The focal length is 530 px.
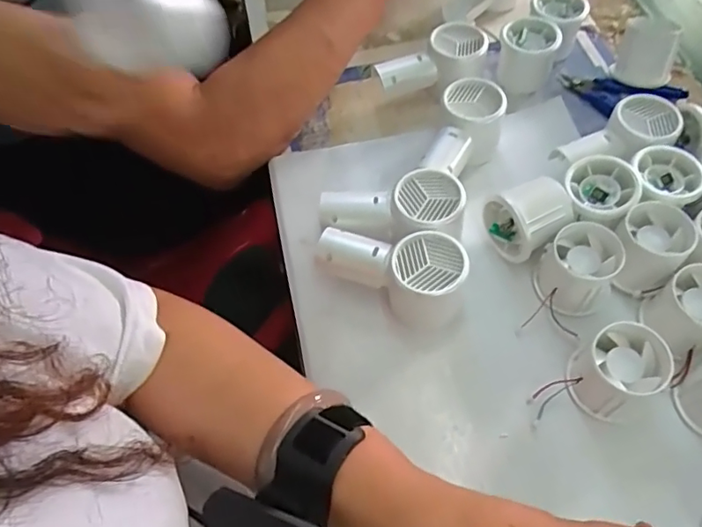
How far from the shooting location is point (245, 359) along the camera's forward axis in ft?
1.04

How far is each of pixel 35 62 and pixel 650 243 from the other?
0.41m

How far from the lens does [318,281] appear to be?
42.0 centimetres

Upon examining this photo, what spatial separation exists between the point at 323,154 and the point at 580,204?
0.774ft

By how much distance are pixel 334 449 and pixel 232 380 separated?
7.8 cm

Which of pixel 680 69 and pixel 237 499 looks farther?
pixel 680 69

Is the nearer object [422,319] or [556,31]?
[422,319]

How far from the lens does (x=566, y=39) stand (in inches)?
20.57

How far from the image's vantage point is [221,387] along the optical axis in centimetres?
30.3

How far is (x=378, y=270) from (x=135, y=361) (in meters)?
0.17

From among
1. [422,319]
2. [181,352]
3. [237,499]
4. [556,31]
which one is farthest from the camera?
[556,31]

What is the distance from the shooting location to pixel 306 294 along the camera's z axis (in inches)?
16.45

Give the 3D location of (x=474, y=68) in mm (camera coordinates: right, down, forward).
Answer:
(122, -192, 512)

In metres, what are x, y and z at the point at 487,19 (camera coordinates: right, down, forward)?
(0.157, -0.279, 0.597)

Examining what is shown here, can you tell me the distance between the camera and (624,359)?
1.100 feet

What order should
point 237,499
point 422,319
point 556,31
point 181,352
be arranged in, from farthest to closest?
point 556,31, point 422,319, point 181,352, point 237,499

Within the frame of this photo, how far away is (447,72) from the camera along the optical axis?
0.51 metres

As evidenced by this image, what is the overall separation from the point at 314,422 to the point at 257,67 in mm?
350

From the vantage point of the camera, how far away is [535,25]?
50.3 cm

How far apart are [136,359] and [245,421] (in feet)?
0.25

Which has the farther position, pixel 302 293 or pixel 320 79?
pixel 320 79

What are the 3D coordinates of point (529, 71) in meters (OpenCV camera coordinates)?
(0.178, -0.190, 0.512)

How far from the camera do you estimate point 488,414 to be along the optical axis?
36.0 cm
